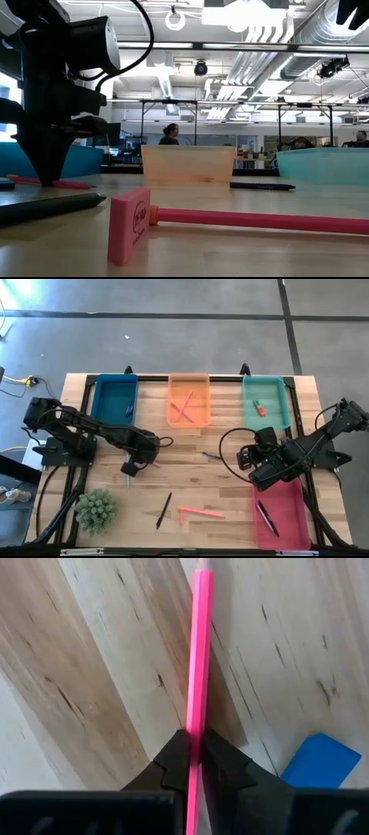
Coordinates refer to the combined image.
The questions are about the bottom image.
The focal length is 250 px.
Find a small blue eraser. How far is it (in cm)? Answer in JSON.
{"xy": [320, 762], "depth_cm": 10.5}
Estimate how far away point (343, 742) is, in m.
0.11
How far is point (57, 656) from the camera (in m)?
0.10
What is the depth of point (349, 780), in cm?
11.1
